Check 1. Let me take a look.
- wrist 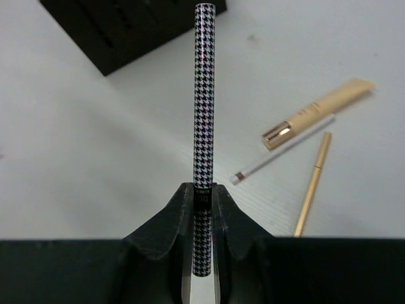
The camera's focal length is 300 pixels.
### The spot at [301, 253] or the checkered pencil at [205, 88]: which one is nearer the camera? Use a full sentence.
Weighing the spot at [301, 253] against the checkered pencil at [205, 88] for camera distance, the nearer is the spot at [301, 253].

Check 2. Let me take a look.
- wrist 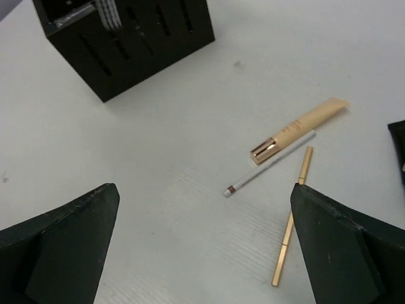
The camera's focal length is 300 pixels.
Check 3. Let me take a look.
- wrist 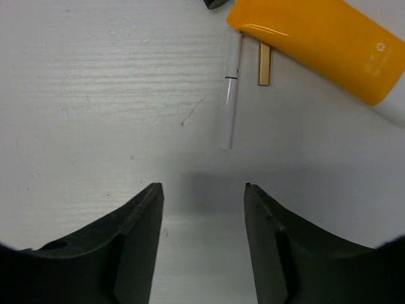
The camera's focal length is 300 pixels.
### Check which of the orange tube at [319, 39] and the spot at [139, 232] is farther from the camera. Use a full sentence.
In terms of distance to the camera, between the orange tube at [319, 39] and the spot at [139, 232] the larger belongs to the orange tube at [319, 39].

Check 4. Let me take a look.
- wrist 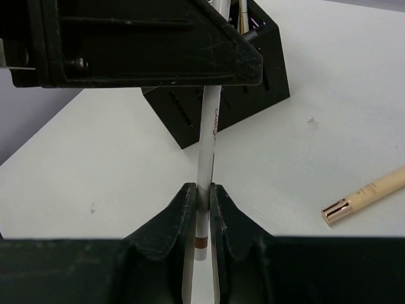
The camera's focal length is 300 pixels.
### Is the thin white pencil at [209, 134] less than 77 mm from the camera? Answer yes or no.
No

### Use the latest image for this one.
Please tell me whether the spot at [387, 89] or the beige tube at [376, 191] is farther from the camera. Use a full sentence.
Of the spot at [387, 89] and the beige tube at [376, 191], the more distant from the viewpoint is the spot at [387, 89].

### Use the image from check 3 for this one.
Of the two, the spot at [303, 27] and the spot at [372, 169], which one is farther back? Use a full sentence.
Comparing how far the spot at [303, 27] and the spot at [372, 169] are from the camera, the farther is the spot at [372, 169].

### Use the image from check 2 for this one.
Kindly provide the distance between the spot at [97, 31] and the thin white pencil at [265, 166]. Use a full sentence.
The thin white pencil at [265, 166] lies at a distance from the spot at [97, 31] of about 245 mm.

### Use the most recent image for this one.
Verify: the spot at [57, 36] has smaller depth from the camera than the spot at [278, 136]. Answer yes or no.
Yes

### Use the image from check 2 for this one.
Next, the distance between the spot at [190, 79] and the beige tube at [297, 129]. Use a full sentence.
Going straight from the spot at [190, 79] to the beige tube at [297, 129] covers 165 mm.

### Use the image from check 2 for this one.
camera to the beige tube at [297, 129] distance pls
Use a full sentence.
The picture puts the beige tube at [297, 129] at a depth of 337 mm.

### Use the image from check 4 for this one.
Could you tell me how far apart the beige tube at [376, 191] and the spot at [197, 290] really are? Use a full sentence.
The distance of the beige tube at [376, 191] from the spot at [197, 290] is about 229 mm.

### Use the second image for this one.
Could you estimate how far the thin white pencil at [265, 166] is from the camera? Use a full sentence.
The thin white pencil at [265, 166] sits 338 mm from the camera.

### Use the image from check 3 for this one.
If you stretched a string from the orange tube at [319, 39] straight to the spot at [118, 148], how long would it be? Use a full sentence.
Measured point to point, the orange tube at [319, 39] and the spot at [118, 148] are 123 mm apart.

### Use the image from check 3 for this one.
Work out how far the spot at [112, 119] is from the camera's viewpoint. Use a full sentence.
The distance between the lens and the spot at [112, 119] is 175 mm.

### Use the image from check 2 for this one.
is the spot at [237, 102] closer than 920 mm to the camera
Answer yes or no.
Yes

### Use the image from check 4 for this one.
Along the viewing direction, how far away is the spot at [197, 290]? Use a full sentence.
Along the camera's viewing axis, the spot at [197, 290] is 351 mm out.

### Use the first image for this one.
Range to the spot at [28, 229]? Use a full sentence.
The estimated depth of the spot at [28, 229] from the camera is 342 mm.

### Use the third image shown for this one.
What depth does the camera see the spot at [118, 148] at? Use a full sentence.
The spot at [118, 148] lies at roughly 177 mm from the camera.

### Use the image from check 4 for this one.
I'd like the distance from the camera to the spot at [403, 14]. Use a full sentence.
From where the picture was taken, the spot at [403, 14] is about 475 mm away.

